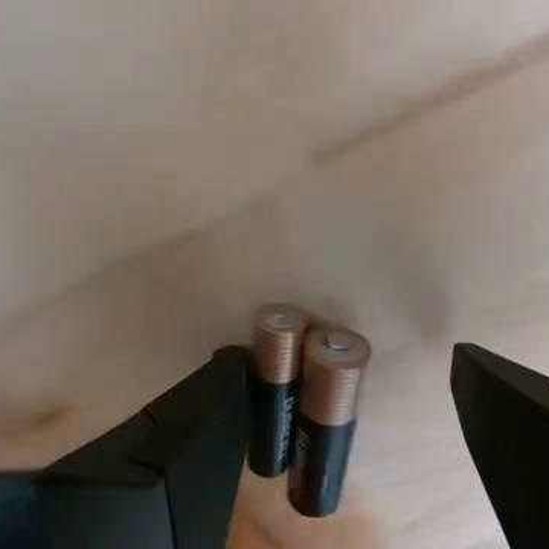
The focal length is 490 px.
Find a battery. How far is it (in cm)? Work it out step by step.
Pixel: (337, 348)
Edges: (298, 419), (354, 425)
Size in the image = √((354 - 298)² + (425 - 419)²) = 56 px
Physical size ≈ 1.2 cm
Distance = focal length · physical size / size in the image = 490 · 1.2 / 56 = 10.5 cm
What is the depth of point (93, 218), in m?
0.085
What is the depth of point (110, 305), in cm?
9.3
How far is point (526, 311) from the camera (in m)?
0.112
